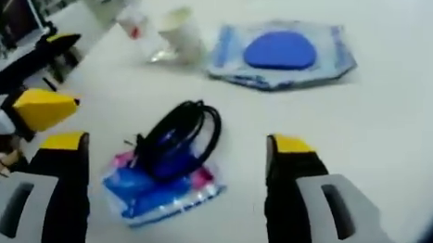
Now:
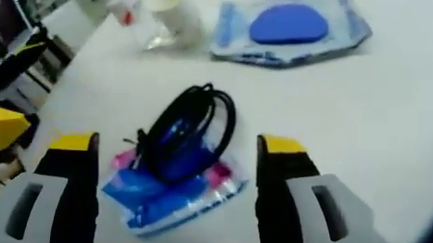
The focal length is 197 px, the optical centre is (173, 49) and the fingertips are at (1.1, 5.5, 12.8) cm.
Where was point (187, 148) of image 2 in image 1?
[177, 153]
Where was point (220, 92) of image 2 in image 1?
[210, 107]
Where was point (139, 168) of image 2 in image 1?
[135, 167]
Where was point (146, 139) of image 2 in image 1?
[143, 143]
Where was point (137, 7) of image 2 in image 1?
[144, 24]
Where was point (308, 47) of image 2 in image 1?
[295, 74]
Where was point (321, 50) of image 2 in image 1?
[306, 78]
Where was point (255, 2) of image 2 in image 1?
[252, 27]
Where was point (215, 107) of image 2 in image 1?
[204, 119]
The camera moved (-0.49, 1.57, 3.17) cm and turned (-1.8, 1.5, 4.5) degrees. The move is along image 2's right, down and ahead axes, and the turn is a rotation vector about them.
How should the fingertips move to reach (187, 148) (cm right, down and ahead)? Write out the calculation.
Same point in image 1: (177, 153)
Lens distortion: too large to triangulate
Estimated depth: about 15.6 cm
Right of the camera: about 1.2 cm
Down from the camera: about 8.6 cm
From the fingertips = (right, down, depth) - fingertips = (1.2, 8.6, 15.6) - (1.1, 5.5, 12.8) = (0.1, 3.1, 2.8) cm
Is that point where the fingertips would close? no
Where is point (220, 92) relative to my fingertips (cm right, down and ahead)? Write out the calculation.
Same point in image 1: (210, 107)
Lens distortion: small
With the camera's turn undone = (210, 107) rotated by (1.8, -1.5, -4.5) degrees = (209, 97)
Shift in x = 209 - 220 = -11 px
Pixels from centre = 209 - 173 = 36 px
Depth = (focal length * move right - pixels from centre * move ahead) / shift = (197 * (-0.49) - 36 * 3.17) / (-11) = (-96.53 - 114.12) / (-11) = -210.65 / (-11) = 19.2 cm
Right of the camera = (x - centre x) * depth / focal length = (220 - 173) * 19.2 / 197 = 4.6 cm
Down from the camera = (y - centre y) * depth / focal length = (92 - 49) * 19.2 / 197 = 4.2 cm
From the fingertips = (right, down, depth) - fingertips = (4.6, 4.2, 19.2) - (1.1, 5.5, 12.8) = (3.5, -1.3, 6.4) cm
Is that point where the fingertips would close? no
